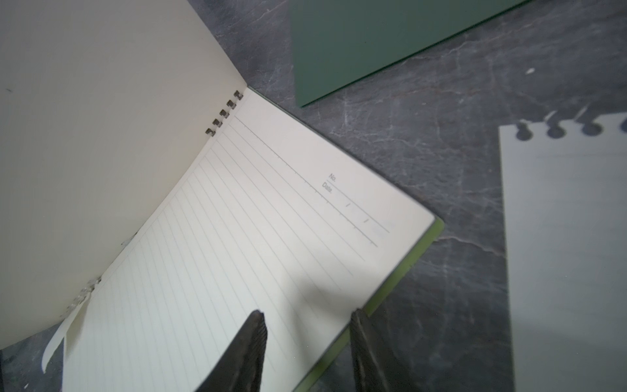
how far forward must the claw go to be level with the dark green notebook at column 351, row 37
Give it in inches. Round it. about 5 in
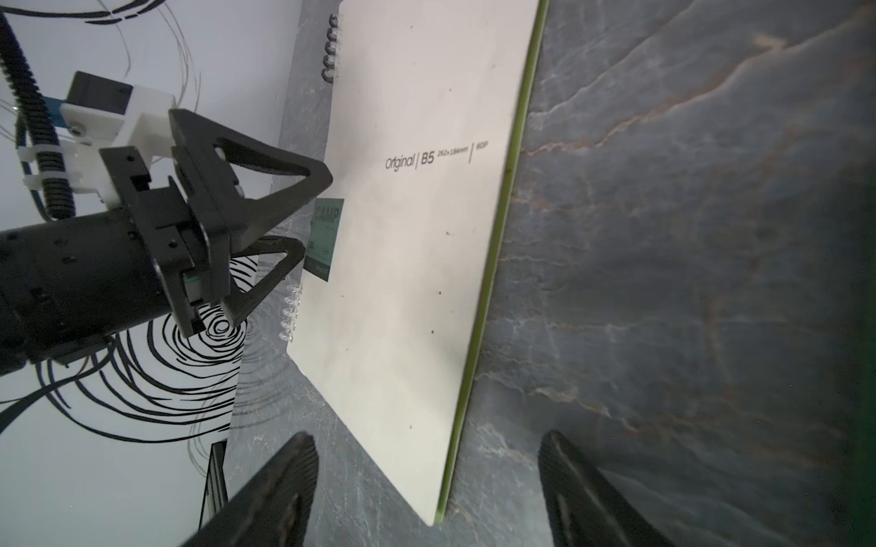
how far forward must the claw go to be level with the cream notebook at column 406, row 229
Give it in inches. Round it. about 3 in
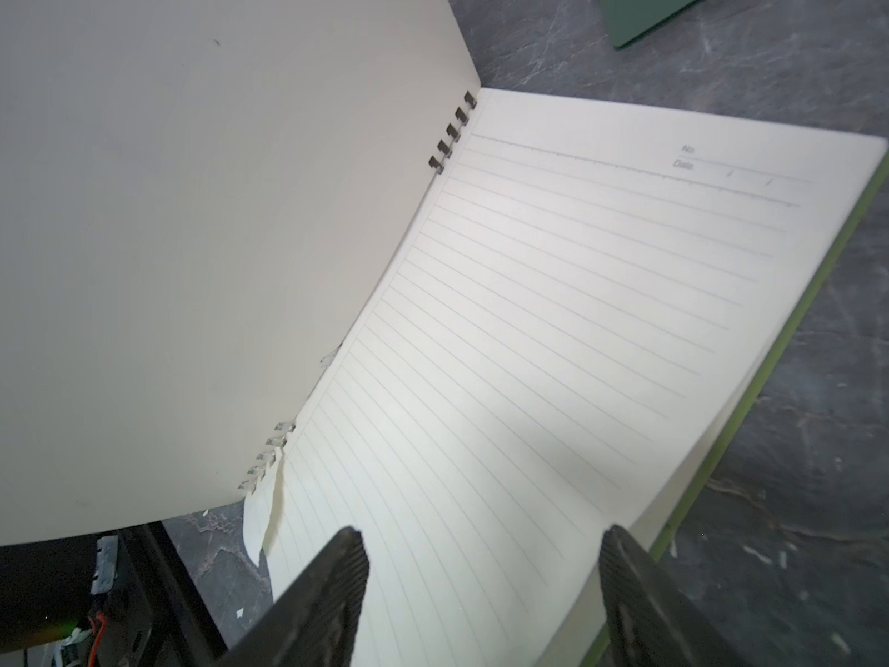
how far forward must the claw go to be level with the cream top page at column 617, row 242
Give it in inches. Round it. about 3 in
